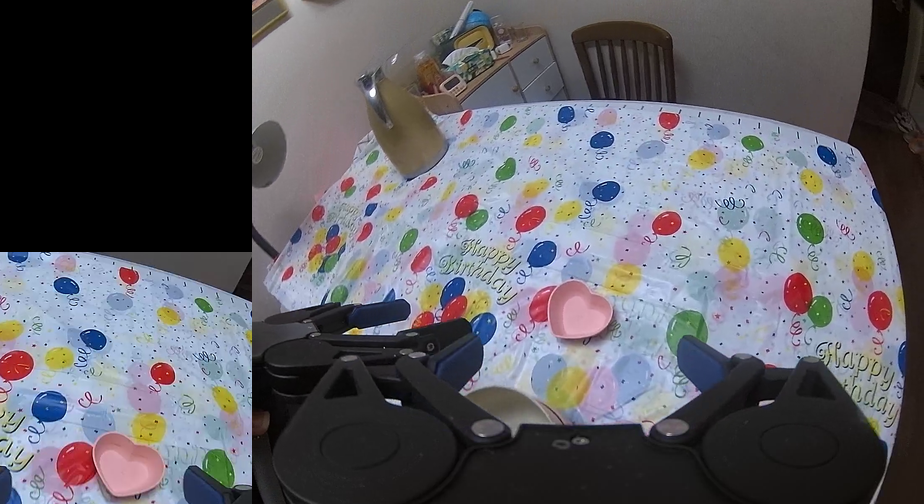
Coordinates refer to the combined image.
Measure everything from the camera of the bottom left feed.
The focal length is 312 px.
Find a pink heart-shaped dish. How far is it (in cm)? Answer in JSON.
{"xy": [128, 470], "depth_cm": 31.5}
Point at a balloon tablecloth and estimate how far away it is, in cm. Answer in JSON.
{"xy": [60, 319], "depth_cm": 43.3}
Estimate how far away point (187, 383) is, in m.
0.415
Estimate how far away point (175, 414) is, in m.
0.373
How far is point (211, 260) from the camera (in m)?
1.198
